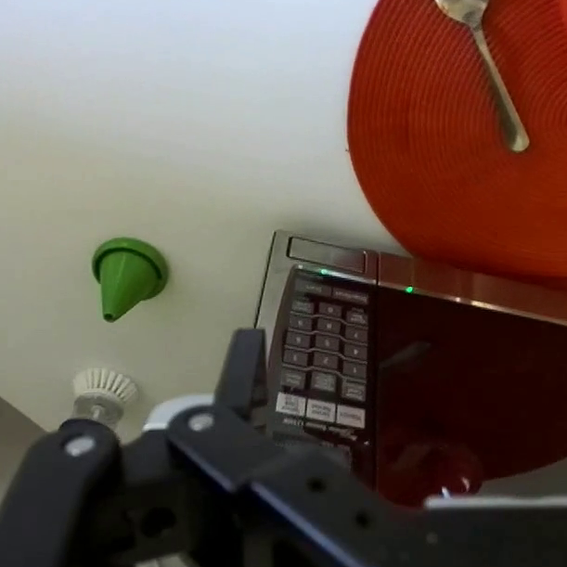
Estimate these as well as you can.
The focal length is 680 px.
If I poke the right side of the rectangular button at x=350, y=416, as seen in the image, does it move closer to the green cone at x=131, y=269? -> yes
Which would be the incorrect pick if the instruction was 'take the one on the right in this view', the green cone at x=131, y=269 or the rectangular button at x=350, y=416? -> the green cone
If the items were listed from top to bottom as they appear in the image, would the rectangular button at x=350, y=416 come after the green cone at x=131, y=269? -> yes
